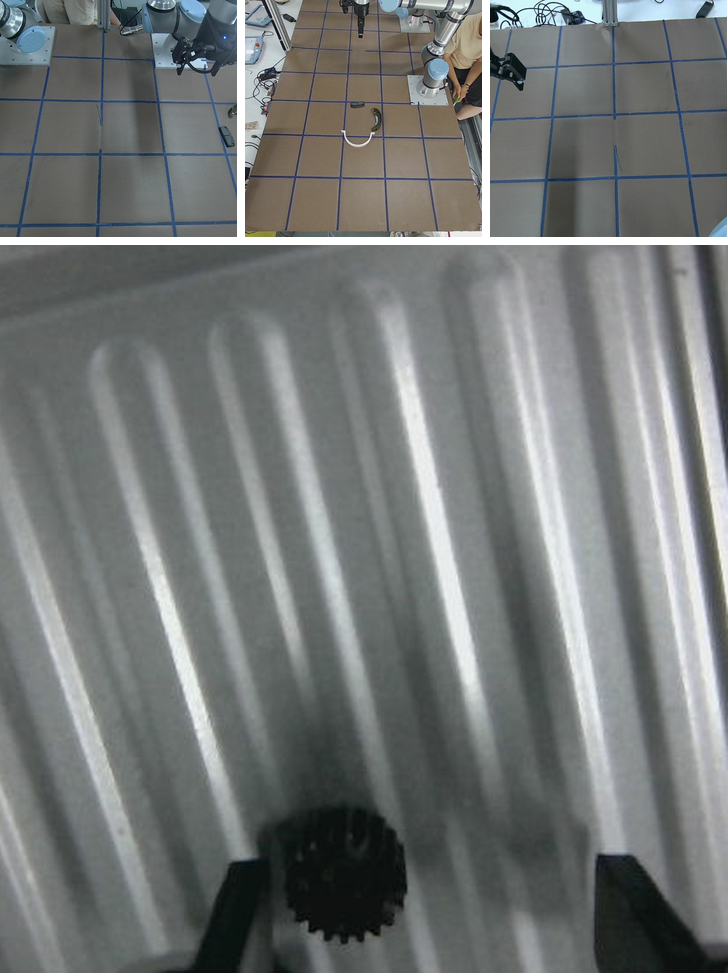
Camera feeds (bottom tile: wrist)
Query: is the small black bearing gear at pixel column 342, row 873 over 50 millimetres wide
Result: No.
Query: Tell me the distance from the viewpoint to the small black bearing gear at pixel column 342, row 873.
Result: I'd say 14.5 centimetres.
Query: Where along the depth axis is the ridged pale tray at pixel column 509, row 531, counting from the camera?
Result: Roughly 14.3 centimetres.
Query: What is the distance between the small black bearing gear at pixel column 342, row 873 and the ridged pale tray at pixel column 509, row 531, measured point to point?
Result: ~6.7 centimetres
